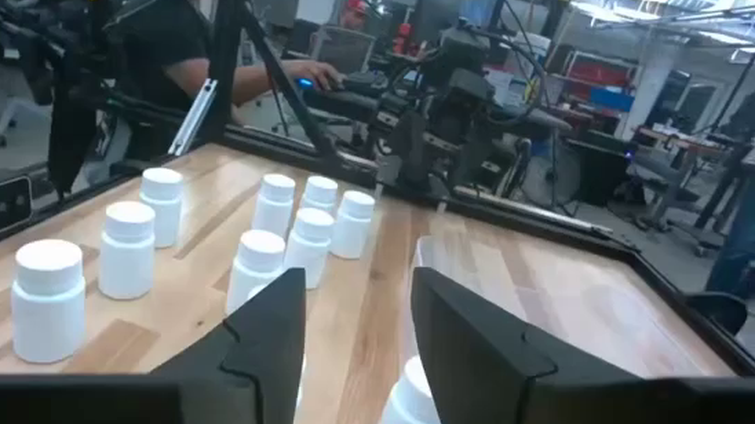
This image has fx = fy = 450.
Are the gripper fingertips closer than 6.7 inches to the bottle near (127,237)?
No.

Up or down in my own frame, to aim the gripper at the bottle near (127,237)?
Down.

